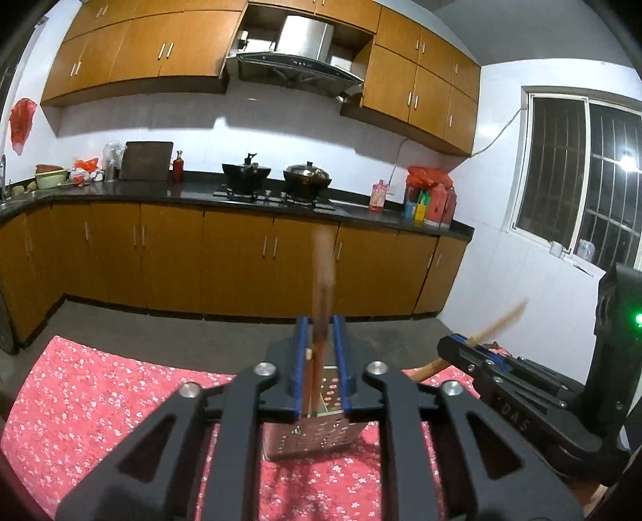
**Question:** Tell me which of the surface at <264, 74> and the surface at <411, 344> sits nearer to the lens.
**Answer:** surface at <264, 74>

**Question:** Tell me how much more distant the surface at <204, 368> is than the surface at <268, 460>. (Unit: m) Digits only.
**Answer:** 0.82

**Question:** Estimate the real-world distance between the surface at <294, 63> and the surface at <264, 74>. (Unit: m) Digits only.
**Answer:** 0.29

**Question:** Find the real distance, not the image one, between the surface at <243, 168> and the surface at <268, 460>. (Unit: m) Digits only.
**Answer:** 1.36

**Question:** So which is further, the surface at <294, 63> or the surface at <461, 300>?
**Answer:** surface at <461, 300>

